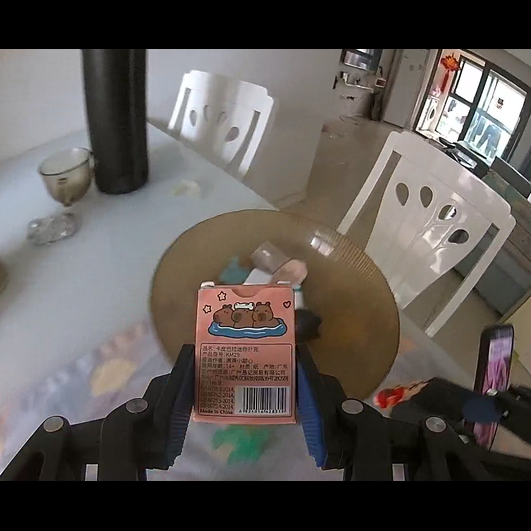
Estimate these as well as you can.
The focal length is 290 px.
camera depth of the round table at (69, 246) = 36.5 cm.
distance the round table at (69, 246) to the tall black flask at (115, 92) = 24.7 cm.
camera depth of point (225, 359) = 10.5 cm.
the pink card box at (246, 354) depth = 10.6 cm.
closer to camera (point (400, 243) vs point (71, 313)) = Point (71, 313).
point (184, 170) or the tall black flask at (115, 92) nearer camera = The tall black flask at (115, 92).
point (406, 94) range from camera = 397.9 cm.
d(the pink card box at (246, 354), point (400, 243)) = 65.2 cm.
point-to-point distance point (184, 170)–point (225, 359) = 53.4 cm.
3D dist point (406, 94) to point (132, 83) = 533.0 cm.
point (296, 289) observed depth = 34.9 cm.
